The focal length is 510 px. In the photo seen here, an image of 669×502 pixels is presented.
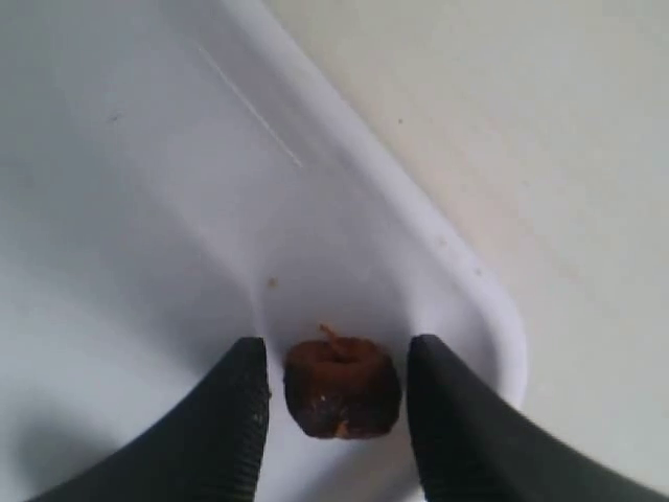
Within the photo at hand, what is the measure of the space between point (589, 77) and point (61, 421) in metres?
0.158

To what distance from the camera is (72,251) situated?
12.4 centimetres

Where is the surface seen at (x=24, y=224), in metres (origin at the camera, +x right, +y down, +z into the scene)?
(-0.073, -0.001, 0.123)

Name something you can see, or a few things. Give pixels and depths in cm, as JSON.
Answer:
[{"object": "darker date", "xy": [344, 389], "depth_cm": 10.9}]

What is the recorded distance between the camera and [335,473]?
13.4 centimetres

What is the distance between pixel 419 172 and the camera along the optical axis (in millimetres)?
132

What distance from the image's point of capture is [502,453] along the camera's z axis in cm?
7.2

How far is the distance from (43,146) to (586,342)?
0.145m

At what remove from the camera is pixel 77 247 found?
4.90 inches

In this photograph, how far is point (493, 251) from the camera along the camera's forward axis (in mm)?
135

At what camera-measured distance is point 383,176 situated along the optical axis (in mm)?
129

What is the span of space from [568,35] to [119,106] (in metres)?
0.112

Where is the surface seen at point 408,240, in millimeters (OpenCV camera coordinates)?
(19, 2, 130)

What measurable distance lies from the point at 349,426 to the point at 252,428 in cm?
2.1

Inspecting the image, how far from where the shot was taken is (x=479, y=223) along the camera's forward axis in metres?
0.134
